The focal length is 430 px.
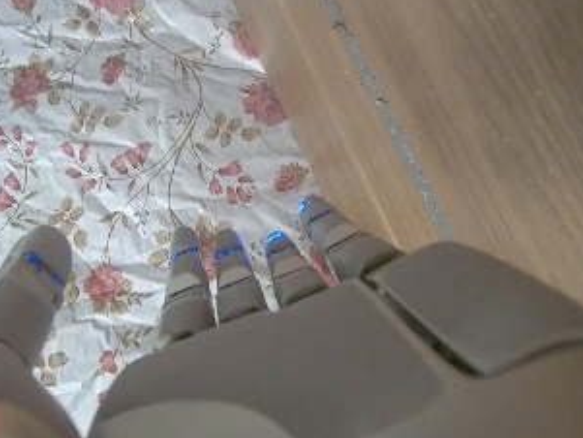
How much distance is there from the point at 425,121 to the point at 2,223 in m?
0.512

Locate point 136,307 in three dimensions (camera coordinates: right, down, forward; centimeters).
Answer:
(-18.6, 9.7, 49.7)

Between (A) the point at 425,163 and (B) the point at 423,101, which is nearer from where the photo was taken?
(B) the point at 423,101

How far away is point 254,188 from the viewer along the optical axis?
0.548m

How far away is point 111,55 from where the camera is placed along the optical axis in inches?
22.31

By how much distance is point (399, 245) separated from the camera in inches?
15.57

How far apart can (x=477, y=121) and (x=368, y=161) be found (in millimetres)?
150

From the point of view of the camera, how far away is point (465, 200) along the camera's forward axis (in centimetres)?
27.0

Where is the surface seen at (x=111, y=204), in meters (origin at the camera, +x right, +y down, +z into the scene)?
(-0.230, -0.017, 0.522)

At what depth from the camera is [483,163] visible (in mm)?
240

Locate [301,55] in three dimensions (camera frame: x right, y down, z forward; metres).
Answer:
(0.007, -0.145, 0.421)

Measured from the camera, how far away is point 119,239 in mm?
516

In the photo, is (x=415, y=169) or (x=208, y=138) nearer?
(x=415, y=169)

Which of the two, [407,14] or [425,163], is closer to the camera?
[407,14]

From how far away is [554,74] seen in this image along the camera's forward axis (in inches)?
7.02

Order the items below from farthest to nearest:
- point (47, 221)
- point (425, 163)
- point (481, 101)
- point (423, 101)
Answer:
point (47, 221), point (425, 163), point (423, 101), point (481, 101)

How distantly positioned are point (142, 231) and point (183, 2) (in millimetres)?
299

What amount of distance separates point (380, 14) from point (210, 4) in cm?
39.2

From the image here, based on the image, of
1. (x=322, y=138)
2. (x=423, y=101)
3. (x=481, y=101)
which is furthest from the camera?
(x=322, y=138)

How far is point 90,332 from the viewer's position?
1.582 feet

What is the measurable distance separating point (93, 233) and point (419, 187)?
0.393 meters

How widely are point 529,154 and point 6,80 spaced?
0.621 meters

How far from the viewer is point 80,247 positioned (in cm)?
51.4
